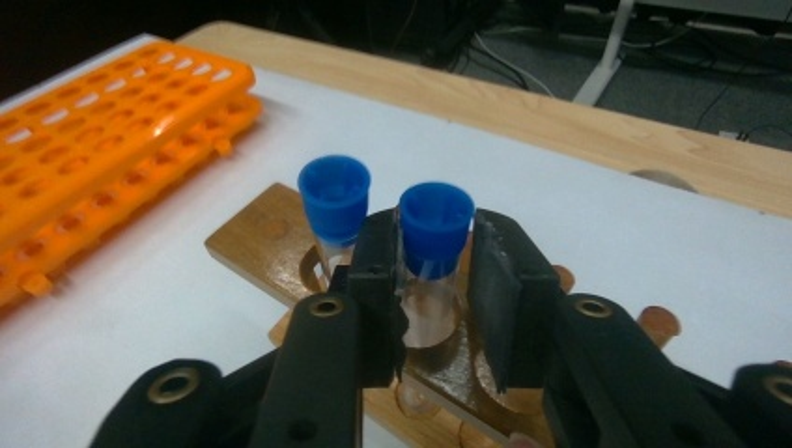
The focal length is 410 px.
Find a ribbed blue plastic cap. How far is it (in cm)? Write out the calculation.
Pixel: (333, 182)
Edge pixels: (303, 200), (367, 200)
Size in the image = 367 − 303 = 64 px
Actual size ≈ 1.4 cm
Distance from the camera = focal length × actual size ÷ size in the image = 410 × 1.4 ÷ 64 = 9.0 cm
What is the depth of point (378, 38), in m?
1.446
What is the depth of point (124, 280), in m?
0.235
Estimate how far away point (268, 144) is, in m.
0.311
